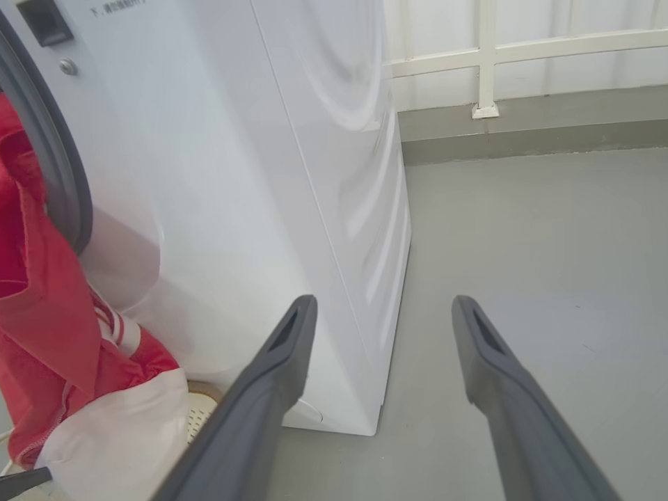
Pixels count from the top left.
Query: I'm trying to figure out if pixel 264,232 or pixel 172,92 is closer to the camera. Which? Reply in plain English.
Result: In this photo, of pixel 264,232 and pixel 172,92, the one closer to the camera is pixel 172,92.
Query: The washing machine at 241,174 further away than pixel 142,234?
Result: no
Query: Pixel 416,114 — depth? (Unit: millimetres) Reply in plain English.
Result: Looking through the camera, pixel 416,114 is about 895 mm away.
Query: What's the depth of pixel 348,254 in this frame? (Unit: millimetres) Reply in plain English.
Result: Pixel 348,254 has a depth from the camera of 296 mm.
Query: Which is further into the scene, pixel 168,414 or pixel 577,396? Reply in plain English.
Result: Measured from the camera, the farther of pixel 168,414 and pixel 577,396 is pixel 577,396.
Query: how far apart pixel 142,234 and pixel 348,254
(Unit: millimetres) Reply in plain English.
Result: The estimated distance from pixel 348,254 to pixel 142,234 is 156 mm.
